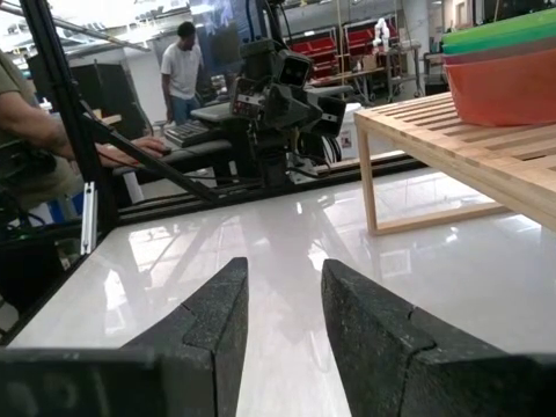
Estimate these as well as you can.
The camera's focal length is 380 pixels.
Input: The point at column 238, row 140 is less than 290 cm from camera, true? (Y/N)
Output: Y.
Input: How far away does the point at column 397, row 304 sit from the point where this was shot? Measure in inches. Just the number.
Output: 3.0
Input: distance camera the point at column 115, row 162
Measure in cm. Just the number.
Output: 81.8
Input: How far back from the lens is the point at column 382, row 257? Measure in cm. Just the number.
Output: 49.0
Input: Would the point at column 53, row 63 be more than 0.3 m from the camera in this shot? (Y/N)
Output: Y.
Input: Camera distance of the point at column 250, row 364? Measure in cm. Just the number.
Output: 35.4
